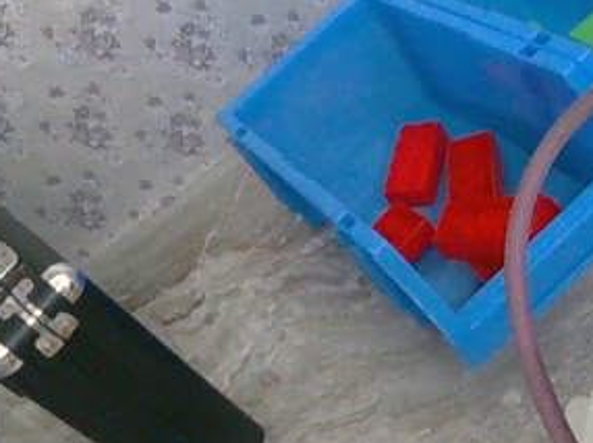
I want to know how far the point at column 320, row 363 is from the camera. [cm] 55.7 centimeters.
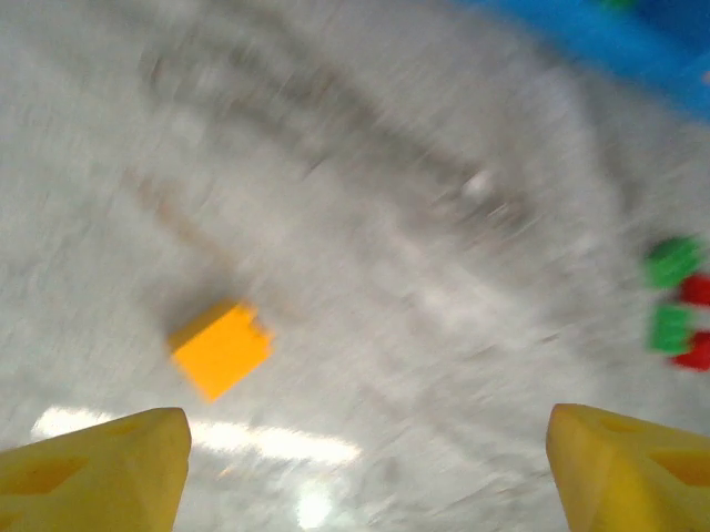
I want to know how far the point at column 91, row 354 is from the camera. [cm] 21.2 centimeters.
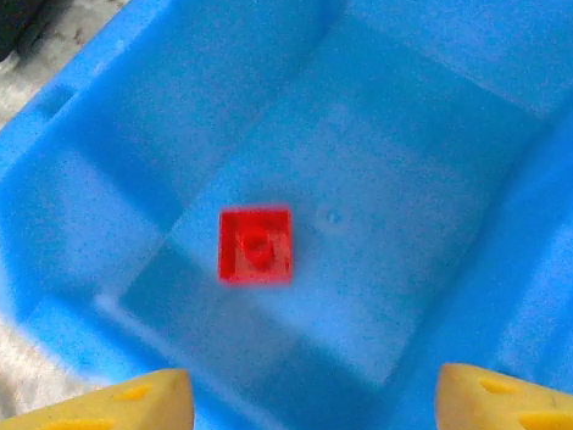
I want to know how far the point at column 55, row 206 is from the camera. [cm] 15.3 centimeters.
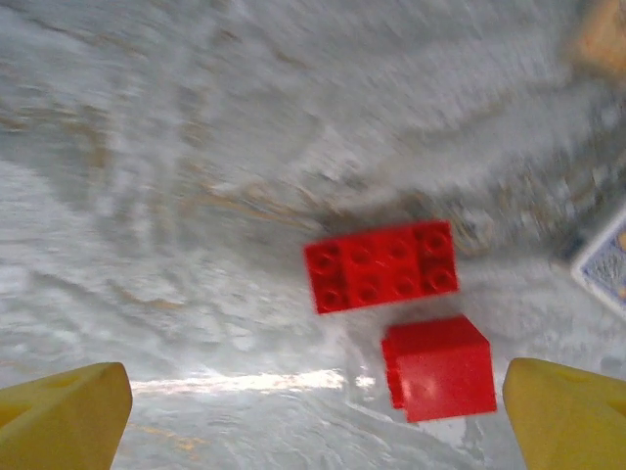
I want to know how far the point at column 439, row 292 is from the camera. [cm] 16.4 centimeters.
